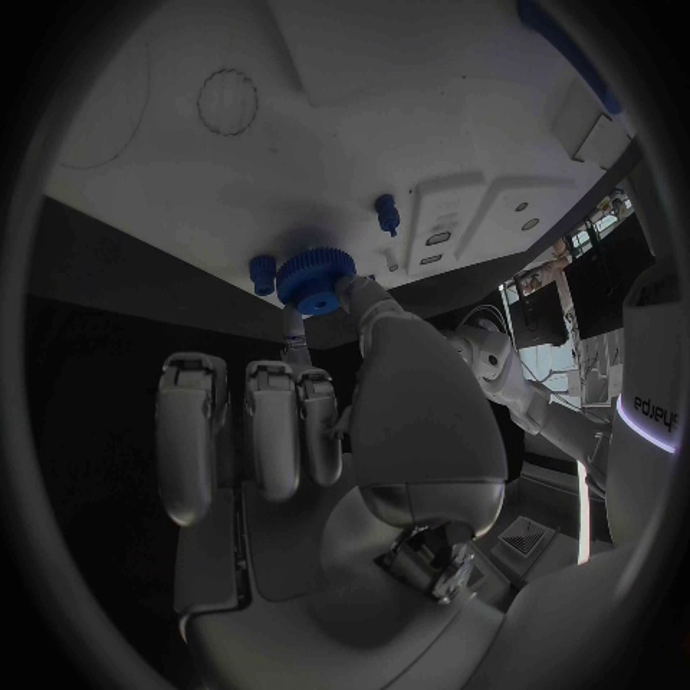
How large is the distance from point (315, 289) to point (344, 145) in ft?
0.25

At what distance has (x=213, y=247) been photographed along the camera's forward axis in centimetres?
10.6

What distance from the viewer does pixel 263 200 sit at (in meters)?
0.09

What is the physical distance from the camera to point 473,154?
0.255 feet

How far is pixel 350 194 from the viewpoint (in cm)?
10.3

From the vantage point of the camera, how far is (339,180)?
3.62 inches

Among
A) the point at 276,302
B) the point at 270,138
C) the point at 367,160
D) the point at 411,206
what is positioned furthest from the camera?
the point at 276,302

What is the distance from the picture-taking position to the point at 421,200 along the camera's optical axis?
106mm

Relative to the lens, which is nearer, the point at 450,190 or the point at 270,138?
the point at 270,138

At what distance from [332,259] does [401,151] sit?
0.07 meters

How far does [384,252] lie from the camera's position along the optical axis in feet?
0.57

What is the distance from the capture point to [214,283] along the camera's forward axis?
0.14 meters

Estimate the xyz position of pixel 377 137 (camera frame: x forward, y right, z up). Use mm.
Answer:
(71, 18, 79)

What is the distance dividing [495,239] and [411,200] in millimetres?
141

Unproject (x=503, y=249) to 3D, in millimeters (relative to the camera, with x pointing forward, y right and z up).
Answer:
(198, 226, 105)

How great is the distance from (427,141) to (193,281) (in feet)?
0.60

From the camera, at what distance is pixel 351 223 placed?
12.8 cm

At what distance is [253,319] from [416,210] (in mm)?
227

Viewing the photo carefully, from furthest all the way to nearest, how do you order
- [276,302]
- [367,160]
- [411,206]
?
[276,302], [411,206], [367,160]

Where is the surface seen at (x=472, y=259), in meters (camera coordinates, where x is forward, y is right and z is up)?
(0.220, 0.181, 0.094)

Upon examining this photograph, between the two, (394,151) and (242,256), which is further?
(242,256)

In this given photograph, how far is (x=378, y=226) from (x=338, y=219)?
3.5 centimetres
